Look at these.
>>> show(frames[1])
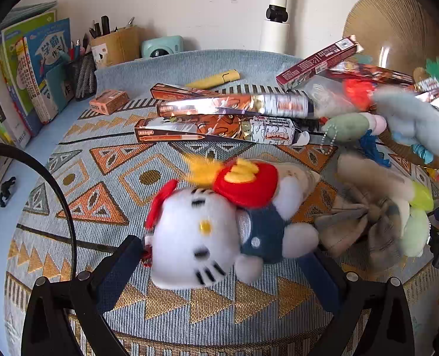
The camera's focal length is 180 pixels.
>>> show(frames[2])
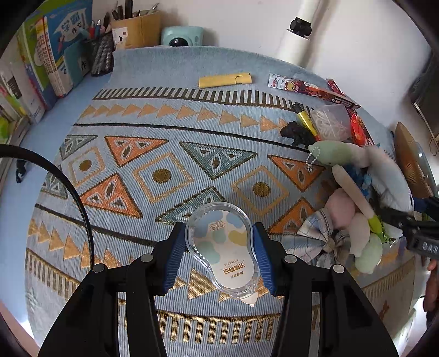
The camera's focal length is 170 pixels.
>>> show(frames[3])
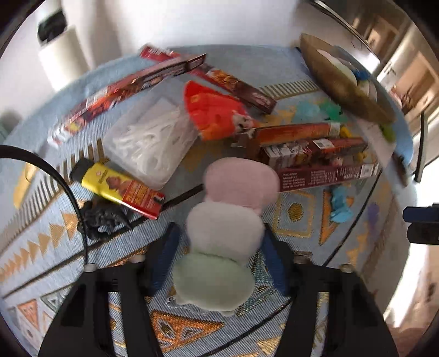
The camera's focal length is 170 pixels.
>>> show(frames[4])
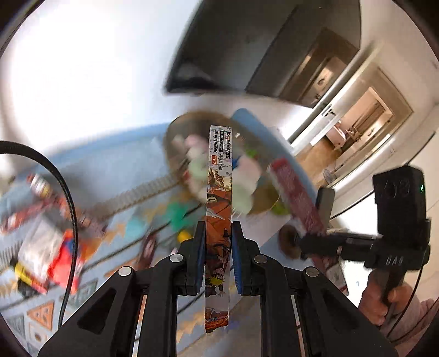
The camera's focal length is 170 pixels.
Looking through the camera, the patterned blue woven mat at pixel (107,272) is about 17.6 cm away.
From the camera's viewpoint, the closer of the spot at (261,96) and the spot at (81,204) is the spot at (81,204).
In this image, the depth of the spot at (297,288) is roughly 5.6 cm.
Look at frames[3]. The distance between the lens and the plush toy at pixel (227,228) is 9.7 cm.
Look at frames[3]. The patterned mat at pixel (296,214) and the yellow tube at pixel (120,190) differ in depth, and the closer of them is the yellow tube.
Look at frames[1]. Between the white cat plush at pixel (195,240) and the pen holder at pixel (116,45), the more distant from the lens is the pen holder.
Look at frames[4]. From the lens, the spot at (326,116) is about 130.7 cm away.
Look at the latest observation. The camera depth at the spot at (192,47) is 16.1 cm.
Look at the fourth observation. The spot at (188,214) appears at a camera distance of 28.7 cm.
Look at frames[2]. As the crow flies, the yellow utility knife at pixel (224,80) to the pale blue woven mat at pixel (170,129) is 11.3 cm.
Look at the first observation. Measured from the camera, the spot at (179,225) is 8.2 cm away.
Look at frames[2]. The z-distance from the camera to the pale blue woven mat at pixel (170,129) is 18.2 cm.
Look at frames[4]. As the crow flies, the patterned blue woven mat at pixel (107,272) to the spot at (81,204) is 11.6 cm.
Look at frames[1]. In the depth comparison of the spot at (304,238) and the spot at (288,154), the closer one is the spot at (304,238).
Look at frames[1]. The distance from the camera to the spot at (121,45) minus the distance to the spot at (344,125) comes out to 7.1 cm.
